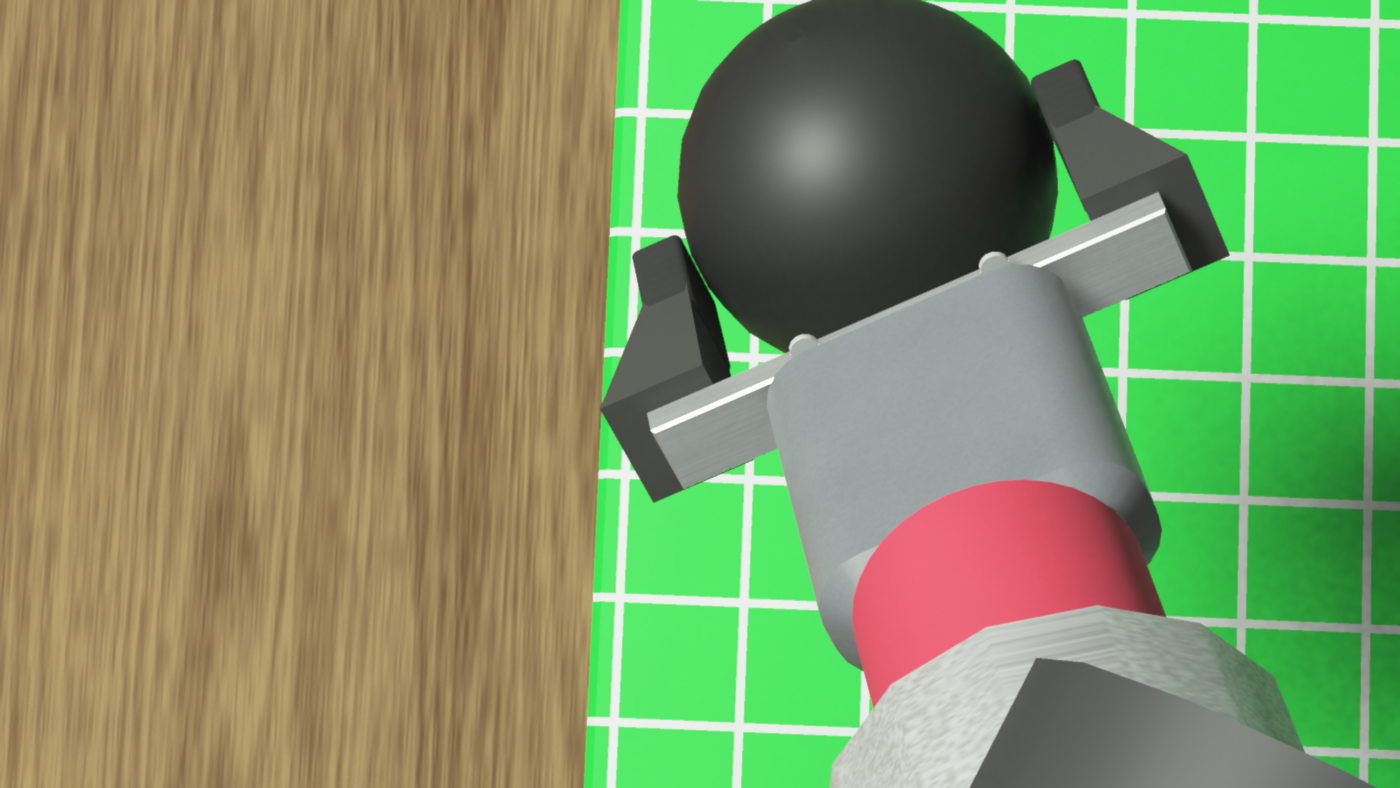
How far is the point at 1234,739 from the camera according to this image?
0.44m

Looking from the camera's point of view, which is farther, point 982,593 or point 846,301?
point 846,301

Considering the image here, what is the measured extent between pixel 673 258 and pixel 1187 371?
0.24 metres

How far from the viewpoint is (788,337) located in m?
0.65

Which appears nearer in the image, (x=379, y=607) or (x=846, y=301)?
(x=846, y=301)

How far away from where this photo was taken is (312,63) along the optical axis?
1635 millimetres

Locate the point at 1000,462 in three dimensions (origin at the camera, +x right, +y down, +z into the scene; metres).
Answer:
(0.046, 0.010, 0.564)

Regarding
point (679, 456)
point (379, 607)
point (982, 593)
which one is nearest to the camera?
point (982, 593)

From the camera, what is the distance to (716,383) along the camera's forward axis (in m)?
0.62

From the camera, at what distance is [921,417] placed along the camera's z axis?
22.82 inches

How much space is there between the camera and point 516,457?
1.61m

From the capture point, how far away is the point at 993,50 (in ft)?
2.12

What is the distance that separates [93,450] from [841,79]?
1.02 m

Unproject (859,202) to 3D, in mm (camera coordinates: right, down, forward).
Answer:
(27, -32, 625)

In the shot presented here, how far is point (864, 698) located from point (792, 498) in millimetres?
268

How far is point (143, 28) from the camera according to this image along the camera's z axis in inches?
64.47

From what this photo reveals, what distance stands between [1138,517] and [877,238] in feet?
0.29

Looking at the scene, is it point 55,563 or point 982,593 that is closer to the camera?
point 982,593

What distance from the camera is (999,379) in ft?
1.90

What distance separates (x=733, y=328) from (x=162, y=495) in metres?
0.78

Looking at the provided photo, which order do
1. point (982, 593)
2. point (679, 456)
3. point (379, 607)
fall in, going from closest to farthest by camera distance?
point (982, 593) < point (679, 456) < point (379, 607)

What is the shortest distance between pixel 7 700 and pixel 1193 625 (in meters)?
1.15

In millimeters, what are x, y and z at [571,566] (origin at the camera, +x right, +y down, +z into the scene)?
(-55, 74, 1601)
